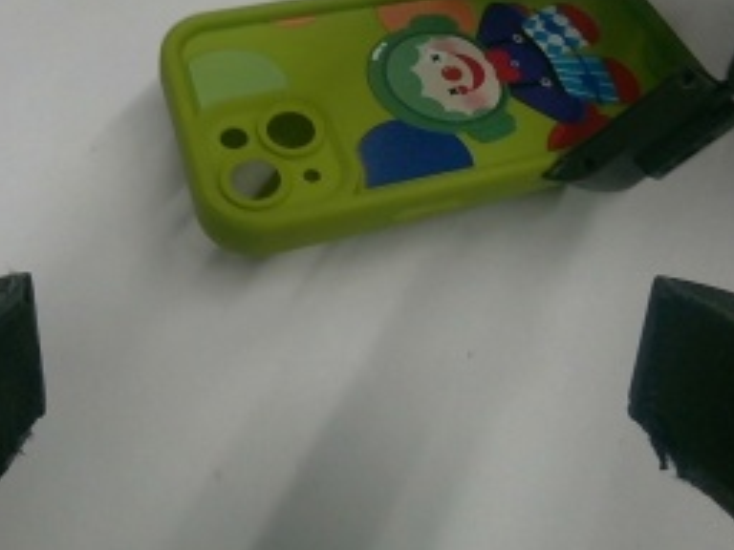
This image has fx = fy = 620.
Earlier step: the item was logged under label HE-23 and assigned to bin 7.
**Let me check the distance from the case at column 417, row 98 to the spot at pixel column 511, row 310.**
6.4 cm

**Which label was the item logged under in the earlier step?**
The item was logged under label HE-23.

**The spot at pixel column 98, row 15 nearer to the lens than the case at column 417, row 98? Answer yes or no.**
no

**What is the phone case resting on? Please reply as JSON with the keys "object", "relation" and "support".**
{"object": "phone case", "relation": "on", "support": "white surface"}

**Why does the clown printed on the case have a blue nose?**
It doesn't; the clown's nose is red.

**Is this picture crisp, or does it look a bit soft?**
It looks a bit soft and grainy, with fine details slightly blurred.

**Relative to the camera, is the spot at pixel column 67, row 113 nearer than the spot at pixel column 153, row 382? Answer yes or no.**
no

